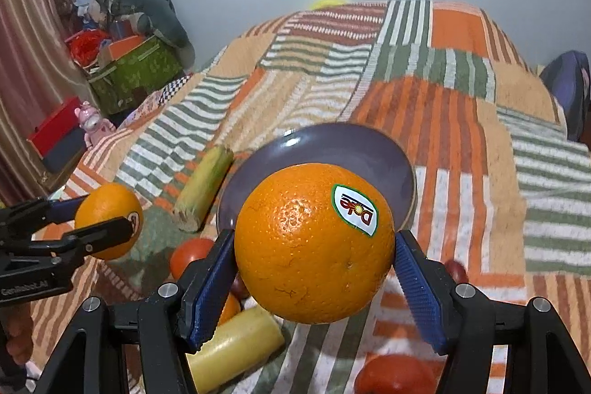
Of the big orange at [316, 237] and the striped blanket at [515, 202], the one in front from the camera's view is the big orange.
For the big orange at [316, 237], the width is 6.2 cm.
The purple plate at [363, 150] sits 29.0 cm from the camera.
